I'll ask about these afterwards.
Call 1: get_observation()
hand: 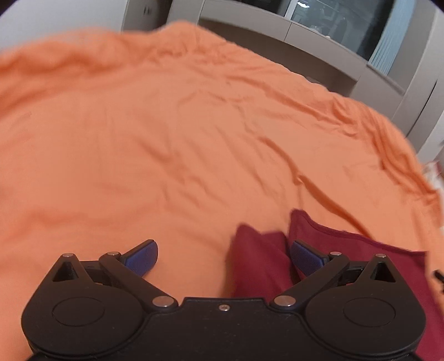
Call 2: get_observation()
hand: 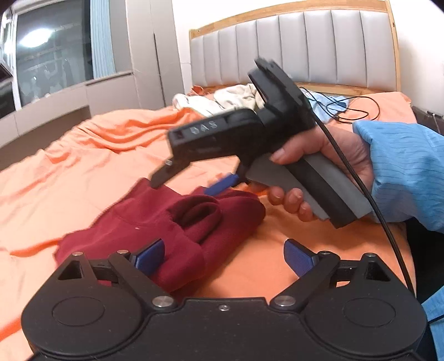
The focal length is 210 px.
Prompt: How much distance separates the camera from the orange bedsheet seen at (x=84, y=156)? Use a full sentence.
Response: The range from the camera to the orange bedsheet seen at (x=84, y=156) is 26.1 inches.

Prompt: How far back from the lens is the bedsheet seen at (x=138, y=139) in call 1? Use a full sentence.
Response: The depth at the bedsheet seen at (x=138, y=139) in call 1 is 11.5 inches.

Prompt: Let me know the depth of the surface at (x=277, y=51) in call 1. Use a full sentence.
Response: Seen from the camera, the surface at (x=277, y=51) in call 1 lies at a depth of 53.3 inches.

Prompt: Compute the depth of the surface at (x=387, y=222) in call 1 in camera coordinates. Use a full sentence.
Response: The depth of the surface at (x=387, y=222) in call 1 is 14.8 inches.

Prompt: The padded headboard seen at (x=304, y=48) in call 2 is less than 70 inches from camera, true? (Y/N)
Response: Y.

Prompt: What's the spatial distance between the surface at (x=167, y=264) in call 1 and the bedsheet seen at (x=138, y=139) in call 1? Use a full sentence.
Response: Taking depth into account, the surface at (x=167, y=264) in call 1 and the bedsheet seen at (x=138, y=139) in call 1 are 8.1 inches apart.

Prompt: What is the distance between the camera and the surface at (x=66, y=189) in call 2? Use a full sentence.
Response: The surface at (x=66, y=189) in call 2 has a depth from the camera of 18.5 inches.

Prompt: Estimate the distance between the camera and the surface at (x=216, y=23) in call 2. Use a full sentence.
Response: Measured from the camera, the surface at (x=216, y=23) in call 2 is 45.1 inches away.

